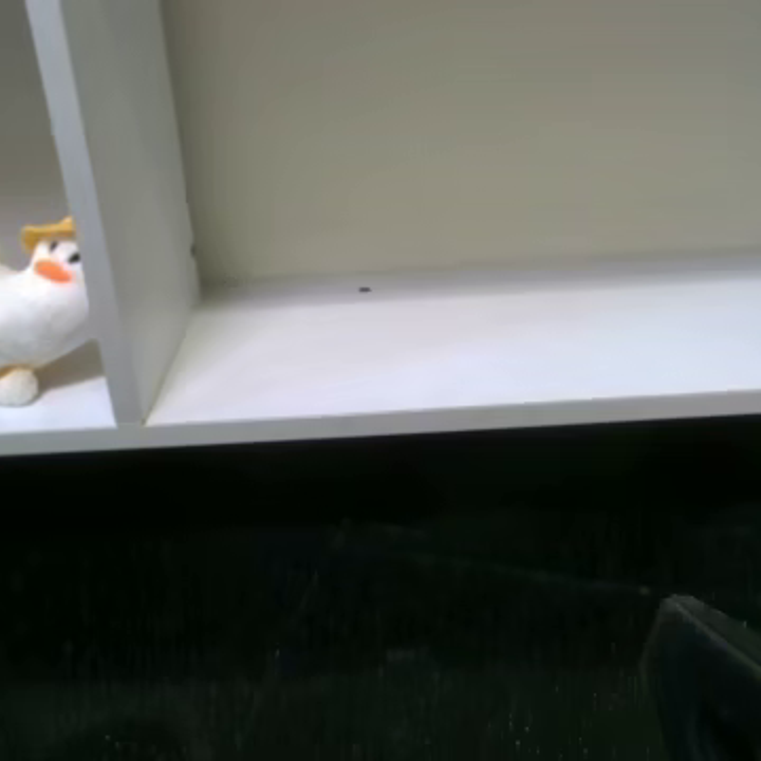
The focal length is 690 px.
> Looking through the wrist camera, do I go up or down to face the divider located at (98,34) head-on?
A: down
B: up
B
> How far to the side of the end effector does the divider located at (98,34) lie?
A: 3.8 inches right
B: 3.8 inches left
B
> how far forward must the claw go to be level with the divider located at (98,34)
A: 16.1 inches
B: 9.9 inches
B
